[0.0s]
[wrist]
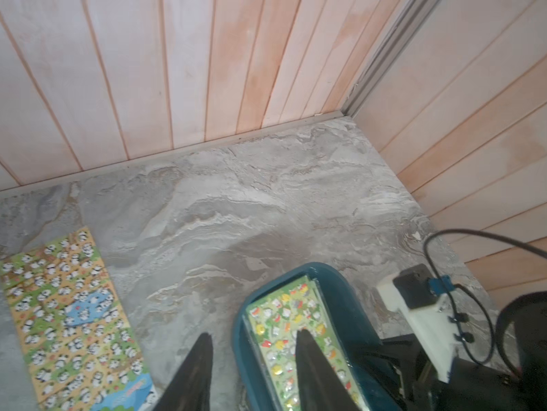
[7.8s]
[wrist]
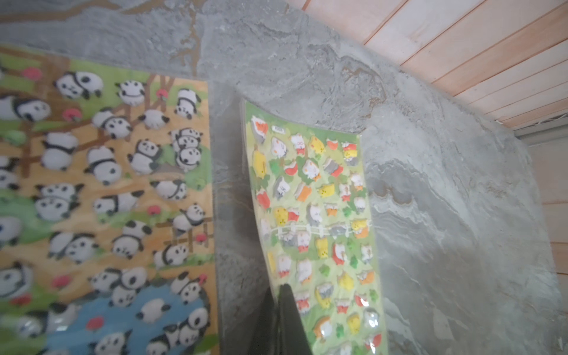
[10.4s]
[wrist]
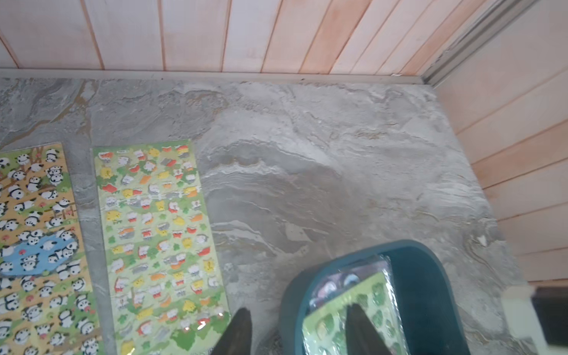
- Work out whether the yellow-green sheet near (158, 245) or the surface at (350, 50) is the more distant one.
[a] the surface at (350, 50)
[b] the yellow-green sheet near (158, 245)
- [a] the surface at (350, 50)
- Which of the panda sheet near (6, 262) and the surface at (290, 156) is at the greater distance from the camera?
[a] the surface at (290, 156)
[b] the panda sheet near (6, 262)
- [a] the surface at (290, 156)
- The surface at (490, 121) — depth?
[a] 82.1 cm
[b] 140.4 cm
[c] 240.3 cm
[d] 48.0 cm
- [d] 48.0 cm
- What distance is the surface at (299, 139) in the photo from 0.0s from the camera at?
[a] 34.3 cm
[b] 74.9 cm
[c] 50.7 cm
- [c] 50.7 cm
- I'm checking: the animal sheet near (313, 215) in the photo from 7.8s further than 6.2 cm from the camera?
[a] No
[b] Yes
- [b] Yes
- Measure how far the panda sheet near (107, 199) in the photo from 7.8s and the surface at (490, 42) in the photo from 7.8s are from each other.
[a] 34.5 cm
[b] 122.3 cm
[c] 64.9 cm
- [a] 34.5 cm
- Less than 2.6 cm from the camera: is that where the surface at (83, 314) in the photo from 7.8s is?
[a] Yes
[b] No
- [b] No
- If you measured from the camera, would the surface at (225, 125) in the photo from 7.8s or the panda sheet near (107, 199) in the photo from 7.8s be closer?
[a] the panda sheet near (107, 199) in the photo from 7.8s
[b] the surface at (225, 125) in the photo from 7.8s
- [a] the panda sheet near (107, 199) in the photo from 7.8s
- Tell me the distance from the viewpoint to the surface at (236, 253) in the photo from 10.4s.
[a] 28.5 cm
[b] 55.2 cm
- [a] 28.5 cm
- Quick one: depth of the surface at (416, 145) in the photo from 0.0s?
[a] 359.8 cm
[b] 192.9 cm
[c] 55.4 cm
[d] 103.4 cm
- [c] 55.4 cm
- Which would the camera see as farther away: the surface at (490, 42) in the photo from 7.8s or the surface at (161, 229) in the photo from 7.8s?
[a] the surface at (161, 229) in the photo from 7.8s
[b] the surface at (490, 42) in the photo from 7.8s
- [b] the surface at (490, 42) in the photo from 7.8s
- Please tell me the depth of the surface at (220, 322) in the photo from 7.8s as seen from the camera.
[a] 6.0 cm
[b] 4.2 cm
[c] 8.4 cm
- [c] 8.4 cm
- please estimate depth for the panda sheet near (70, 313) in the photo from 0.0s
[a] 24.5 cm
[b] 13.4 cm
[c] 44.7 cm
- [a] 24.5 cm
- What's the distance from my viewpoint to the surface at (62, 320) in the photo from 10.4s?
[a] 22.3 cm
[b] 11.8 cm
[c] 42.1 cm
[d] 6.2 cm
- [a] 22.3 cm
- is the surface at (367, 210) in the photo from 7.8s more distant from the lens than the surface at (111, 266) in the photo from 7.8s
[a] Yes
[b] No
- [a] Yes
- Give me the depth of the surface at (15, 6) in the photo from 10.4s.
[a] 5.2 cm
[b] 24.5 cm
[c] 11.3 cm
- [b] 24.5 cm
